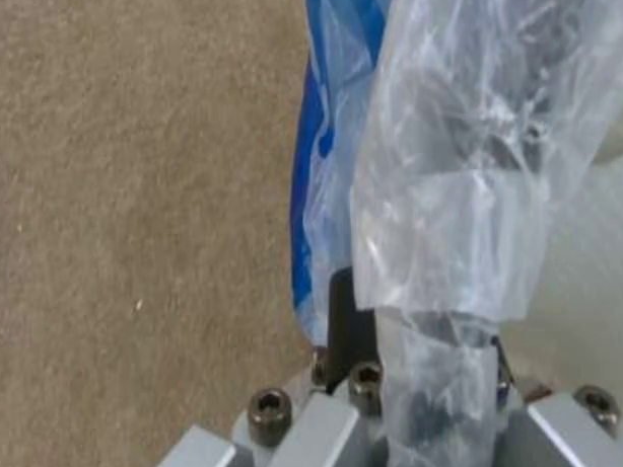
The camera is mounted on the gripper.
Q: distance between the spot at (x=175, y=365) and the spot at (x=448, y=4)? I need it in centimetres. Roughly is fine. Tell me briefly. ~34 centimetres
Q: distance between the spot at (x=226, y=129) and the spot at (x=382, y=226)? I need it in centimetres. Roughly is fine. Tell me briefly. ~36 centimetres
Q: distance between the spot at (x=132, y=26) and the spot at (x=472, y=373)? I need it in centimetres. Roughly is fine. Tell me briefly. ~43 centimetres
Camera-to-spot at (x=226, y=129) range? I need it in centimetres. Roughly is fine. Tell me briefly. Somewhere near 44 centimetres.
